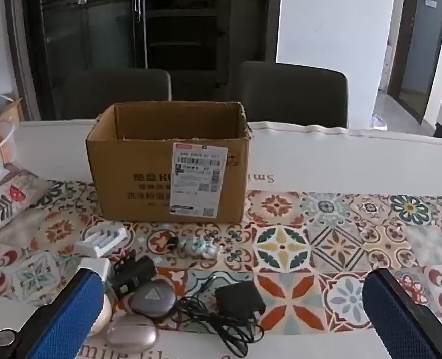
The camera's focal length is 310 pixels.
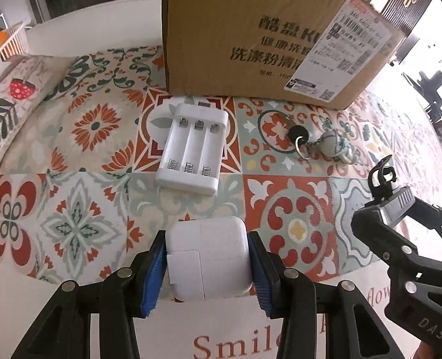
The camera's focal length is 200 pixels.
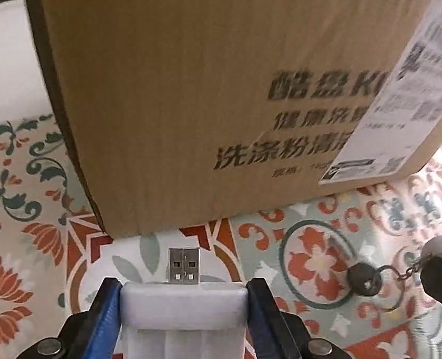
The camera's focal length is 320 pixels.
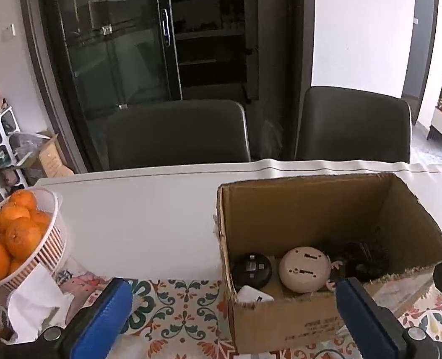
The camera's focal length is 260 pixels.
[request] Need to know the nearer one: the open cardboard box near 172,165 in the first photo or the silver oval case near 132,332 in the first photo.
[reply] silver oval case
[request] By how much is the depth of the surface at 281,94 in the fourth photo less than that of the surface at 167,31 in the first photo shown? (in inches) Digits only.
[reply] 10.5
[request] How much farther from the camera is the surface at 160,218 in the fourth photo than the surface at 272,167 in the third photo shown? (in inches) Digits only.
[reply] 12.6
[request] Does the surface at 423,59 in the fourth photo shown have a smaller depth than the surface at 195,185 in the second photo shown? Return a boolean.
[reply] False
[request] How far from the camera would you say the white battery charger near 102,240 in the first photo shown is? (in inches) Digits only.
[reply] 17.8
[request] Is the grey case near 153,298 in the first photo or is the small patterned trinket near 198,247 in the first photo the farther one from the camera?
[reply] small patterned trinket
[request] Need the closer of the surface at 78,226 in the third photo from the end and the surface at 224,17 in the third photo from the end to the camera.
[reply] surface at 224,17 in the third photo from the end
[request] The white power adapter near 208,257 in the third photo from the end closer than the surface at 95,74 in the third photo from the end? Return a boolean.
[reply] True
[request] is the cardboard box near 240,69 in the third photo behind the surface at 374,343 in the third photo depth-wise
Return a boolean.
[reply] False
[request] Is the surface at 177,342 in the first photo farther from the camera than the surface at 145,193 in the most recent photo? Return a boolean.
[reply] False
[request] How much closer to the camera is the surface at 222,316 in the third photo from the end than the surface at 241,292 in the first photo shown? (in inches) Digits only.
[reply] 9.6
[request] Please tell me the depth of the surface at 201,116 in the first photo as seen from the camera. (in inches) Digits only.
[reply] 21.7
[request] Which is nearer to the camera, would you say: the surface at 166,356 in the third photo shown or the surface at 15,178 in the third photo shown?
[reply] surface at 166,356 in the third photo shown
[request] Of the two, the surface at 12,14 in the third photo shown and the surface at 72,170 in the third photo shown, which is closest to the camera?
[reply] surface at 72,170 in the third photo shown
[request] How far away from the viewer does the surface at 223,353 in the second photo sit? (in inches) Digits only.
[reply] 4.4
